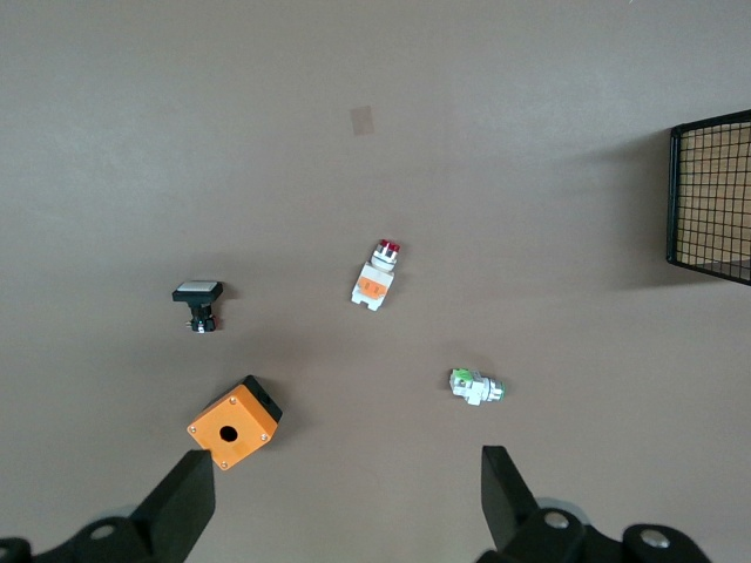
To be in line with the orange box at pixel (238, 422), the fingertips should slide 153 millimeters to the left.
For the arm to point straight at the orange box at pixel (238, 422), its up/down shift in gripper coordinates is 127 millimeters down.
